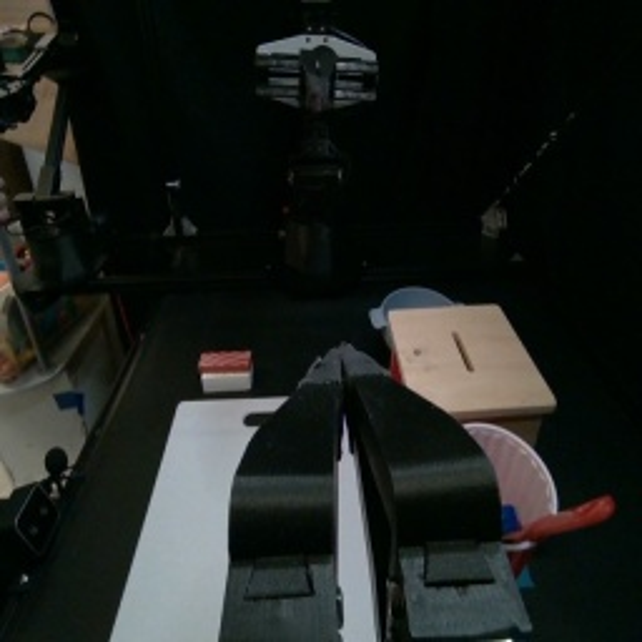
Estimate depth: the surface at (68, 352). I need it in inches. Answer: Approximately 31.2 in.
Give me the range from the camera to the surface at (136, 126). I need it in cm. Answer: That's 80.4 cm.
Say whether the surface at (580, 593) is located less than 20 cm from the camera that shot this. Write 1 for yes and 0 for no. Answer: 0
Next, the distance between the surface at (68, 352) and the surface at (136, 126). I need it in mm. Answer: Approximately 373 mm.
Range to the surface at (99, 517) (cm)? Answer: Maybe 43.1 cm.
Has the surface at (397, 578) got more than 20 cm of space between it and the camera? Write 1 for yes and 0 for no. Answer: 0
